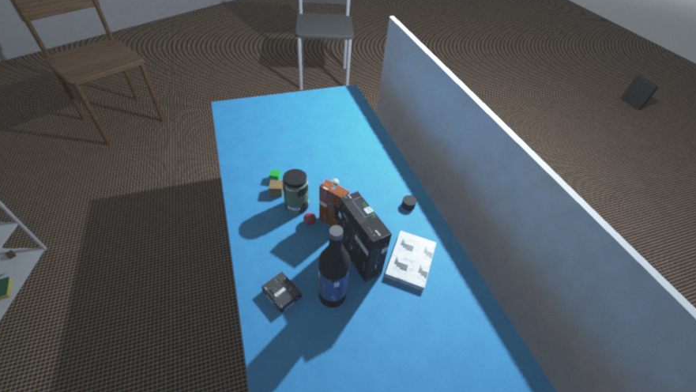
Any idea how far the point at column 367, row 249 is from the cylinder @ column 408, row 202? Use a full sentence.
Between the point at column 367, row 249 and the cylinder @ column 408, row 202, the distance is 34.9 centimeters.
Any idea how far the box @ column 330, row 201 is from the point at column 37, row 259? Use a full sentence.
Between the box @ column 330, row 201 and the point at column 37, row 259, the distance is 162.9 centimeters.
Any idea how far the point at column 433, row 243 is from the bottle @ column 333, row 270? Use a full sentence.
Between the point at column 433, row 243 and the bottle @ column 333, row 270, the distance is 41.5 centimeters.
